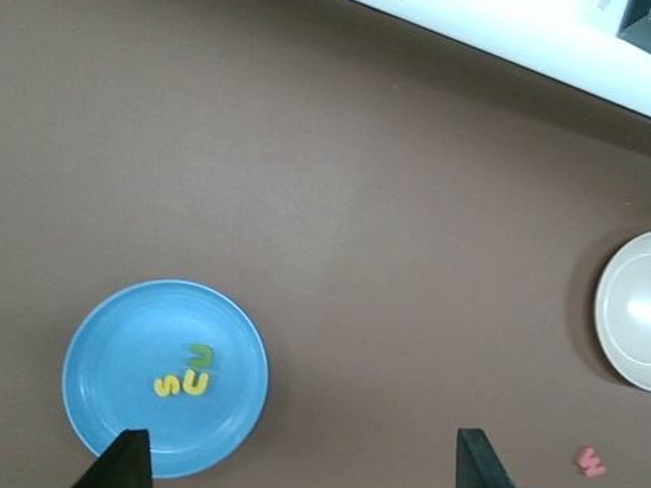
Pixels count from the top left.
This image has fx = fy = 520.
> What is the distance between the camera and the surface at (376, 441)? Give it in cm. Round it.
58 centimeters
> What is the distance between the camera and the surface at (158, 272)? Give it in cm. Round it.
55 centimeters
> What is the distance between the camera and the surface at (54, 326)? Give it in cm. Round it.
53 centimeters
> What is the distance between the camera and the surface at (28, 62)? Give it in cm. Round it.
54 centimeters
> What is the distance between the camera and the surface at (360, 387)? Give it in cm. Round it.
58 centimeters
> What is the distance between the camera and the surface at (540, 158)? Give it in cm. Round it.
63 centimeters
